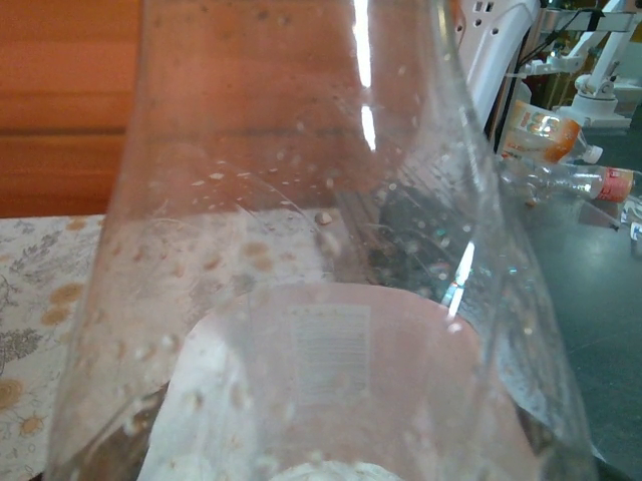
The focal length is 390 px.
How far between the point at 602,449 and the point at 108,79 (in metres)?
0.747

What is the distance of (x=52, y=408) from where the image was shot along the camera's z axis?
343mm

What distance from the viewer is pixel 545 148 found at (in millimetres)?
748

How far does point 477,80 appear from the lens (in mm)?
358

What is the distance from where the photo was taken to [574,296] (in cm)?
50.8

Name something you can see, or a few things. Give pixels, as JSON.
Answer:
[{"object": "red-and-white label", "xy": [336, 366]}]

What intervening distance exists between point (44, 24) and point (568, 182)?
36.31 inches

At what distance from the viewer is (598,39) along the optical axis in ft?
3.600

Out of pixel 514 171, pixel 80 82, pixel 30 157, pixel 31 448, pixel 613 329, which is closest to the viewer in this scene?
pixel 31 448

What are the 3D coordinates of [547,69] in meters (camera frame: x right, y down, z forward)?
(0.637, -0.481, 1.094)

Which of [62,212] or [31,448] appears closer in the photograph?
[31,448]

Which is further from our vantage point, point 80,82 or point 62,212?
point 62,212

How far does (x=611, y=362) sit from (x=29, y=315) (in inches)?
25.40

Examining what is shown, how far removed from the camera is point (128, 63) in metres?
0.579

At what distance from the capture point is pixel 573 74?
117.9 centimetres

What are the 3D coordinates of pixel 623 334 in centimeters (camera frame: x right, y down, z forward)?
(35.2, 11.0, 45.1)

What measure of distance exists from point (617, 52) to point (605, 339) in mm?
1059

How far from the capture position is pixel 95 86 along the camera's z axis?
0.588 meters
